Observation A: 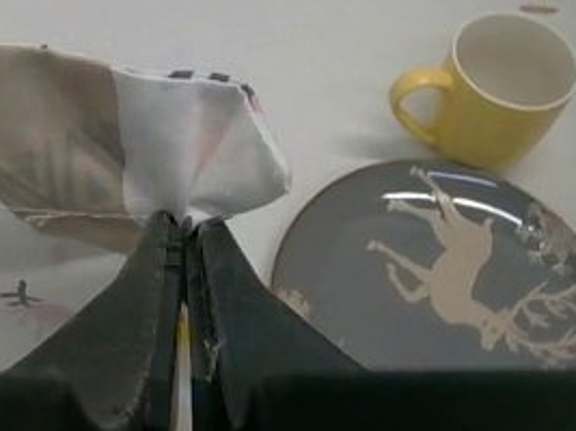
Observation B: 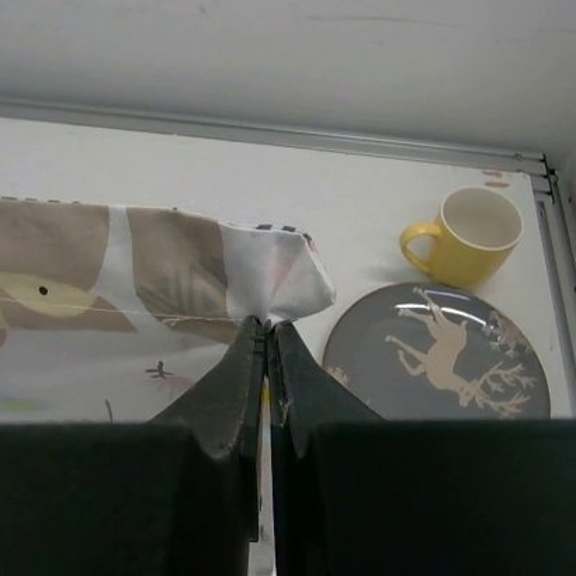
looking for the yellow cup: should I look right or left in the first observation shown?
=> Right
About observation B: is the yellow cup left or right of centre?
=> Right
